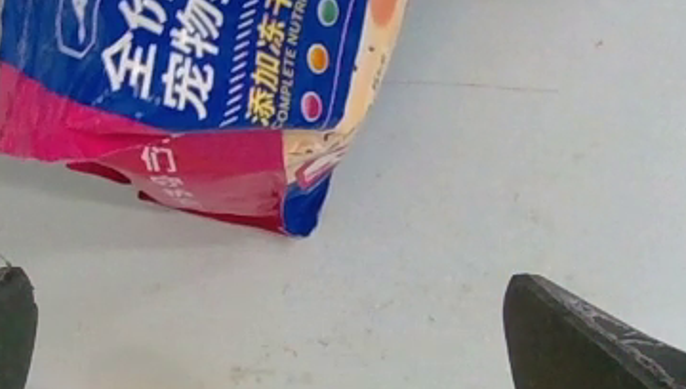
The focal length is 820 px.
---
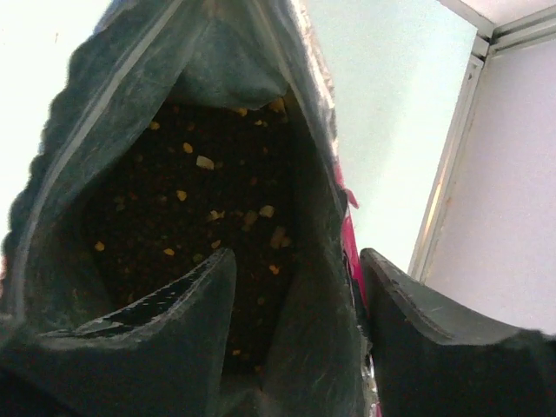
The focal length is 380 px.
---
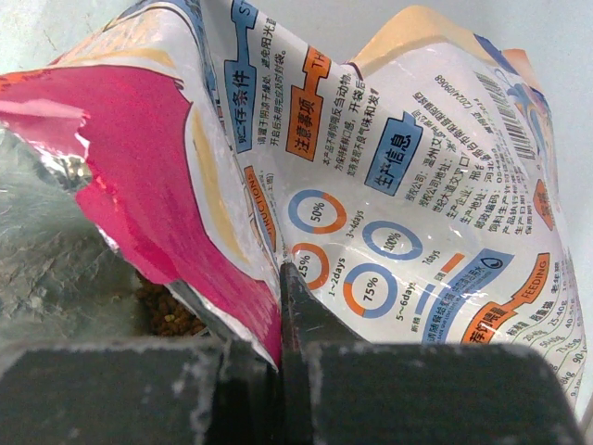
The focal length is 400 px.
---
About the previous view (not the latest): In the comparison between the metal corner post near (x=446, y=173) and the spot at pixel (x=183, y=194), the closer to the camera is the spot at pixel (x=183, y=194).
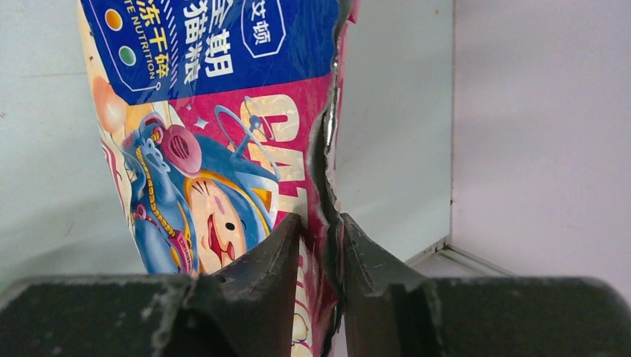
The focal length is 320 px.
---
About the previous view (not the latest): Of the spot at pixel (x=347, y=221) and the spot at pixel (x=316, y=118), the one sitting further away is the spot at pixel (x=347, y=221).
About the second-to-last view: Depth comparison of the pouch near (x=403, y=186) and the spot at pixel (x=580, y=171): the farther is the spot at pixel (x=580, y=171).
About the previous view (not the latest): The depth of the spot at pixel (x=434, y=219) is 18.3 cm.
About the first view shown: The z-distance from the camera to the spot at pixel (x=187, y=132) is 27.2 cm.
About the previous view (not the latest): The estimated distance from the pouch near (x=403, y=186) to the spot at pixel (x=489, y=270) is 5.8 cm.
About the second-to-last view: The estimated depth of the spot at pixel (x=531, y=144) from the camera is 18.9 cm.
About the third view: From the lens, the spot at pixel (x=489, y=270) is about 18.7 cm away.
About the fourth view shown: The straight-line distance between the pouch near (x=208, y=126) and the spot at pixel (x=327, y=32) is 8.1 cm.
